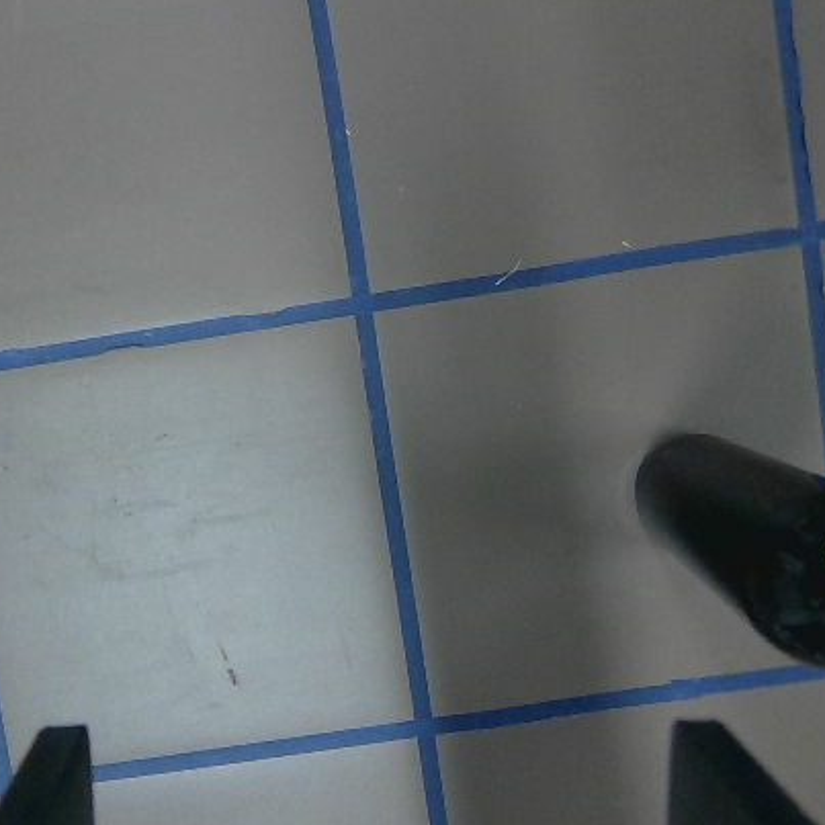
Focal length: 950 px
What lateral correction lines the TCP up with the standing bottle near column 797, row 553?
Right 17.4 centimeters.
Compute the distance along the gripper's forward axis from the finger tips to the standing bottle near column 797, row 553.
Approx. 19.4 centimeters.
